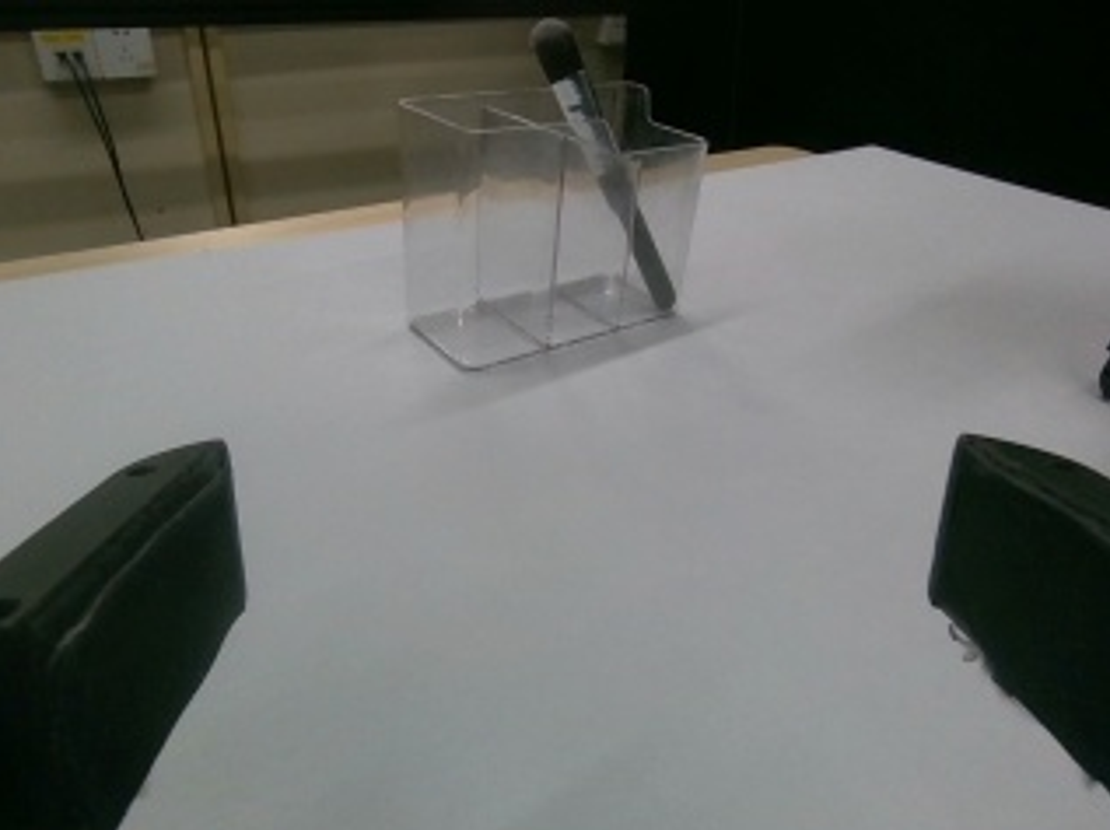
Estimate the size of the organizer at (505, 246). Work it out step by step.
Physical size: about 13.1 cm
Edge pixels: (403, 232), (690, 219)
Size in the image = sqrt((690 - 403)^2 + (232 - 219)^2) = 287 px
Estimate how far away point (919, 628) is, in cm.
21.7
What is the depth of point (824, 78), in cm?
129.9
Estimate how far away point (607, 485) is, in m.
0.27
